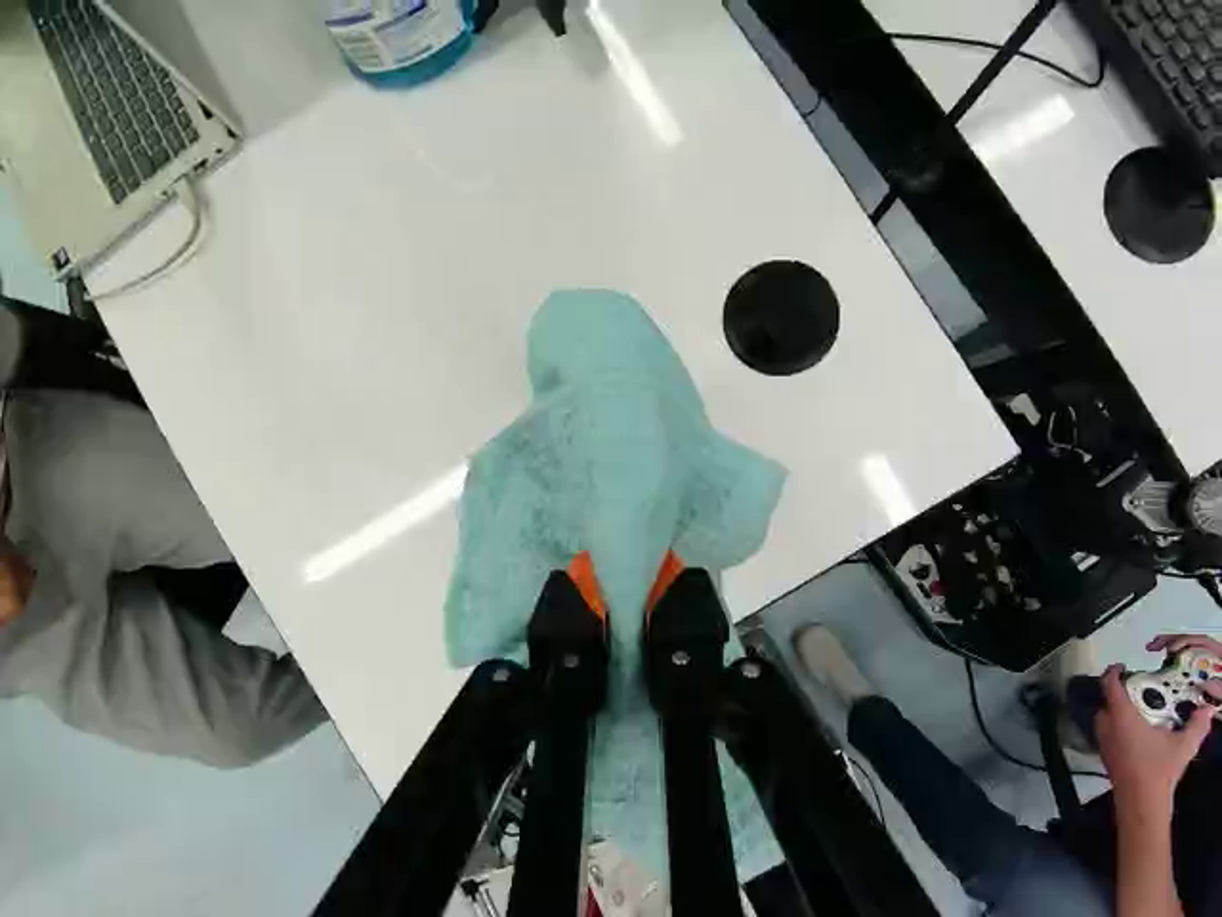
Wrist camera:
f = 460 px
Quick one: is the black round disc under 40 millimeters wide? -> no
Give the depth of the tabletop relative to the camera. -> 377 millimeters
the depth at the towel? -> 153 millimeters
From this vantage point, how far off is the black round disc? -> 350 millimeters
